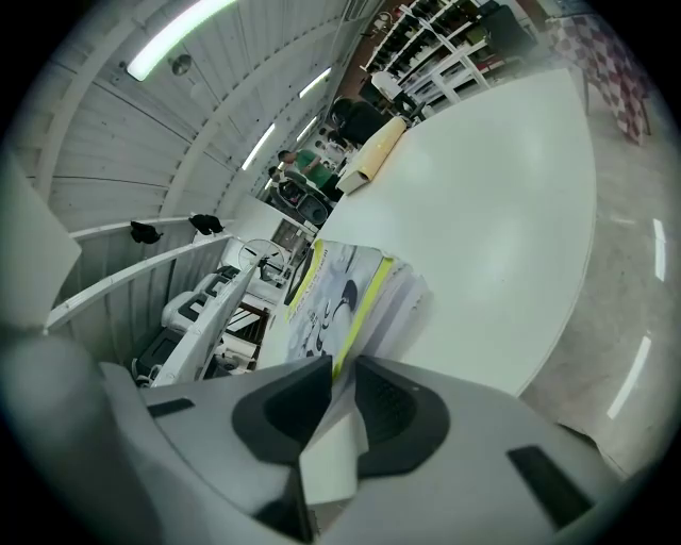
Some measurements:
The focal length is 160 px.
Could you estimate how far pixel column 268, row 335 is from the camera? 19.6 inches
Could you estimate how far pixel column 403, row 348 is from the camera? 4.3 inches
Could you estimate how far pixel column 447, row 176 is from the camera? 5.2 inches
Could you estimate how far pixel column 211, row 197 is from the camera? 102.5 inches
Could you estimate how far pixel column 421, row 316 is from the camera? 3.8 inches
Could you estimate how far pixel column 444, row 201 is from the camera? 4.8 inches
